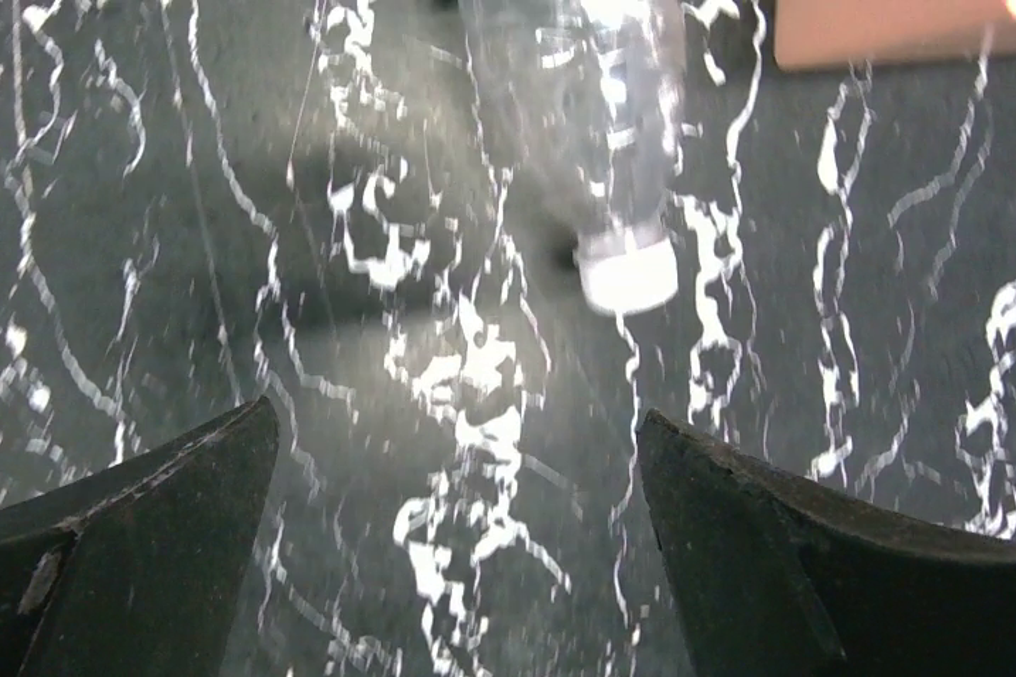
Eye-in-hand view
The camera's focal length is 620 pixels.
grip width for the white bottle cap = 21 millimetres.
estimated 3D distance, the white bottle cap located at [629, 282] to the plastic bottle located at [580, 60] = 71 millimetres.
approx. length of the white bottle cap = 31 millimetres.
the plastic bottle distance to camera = 171 millimetres.
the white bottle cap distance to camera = 202 millimetres.
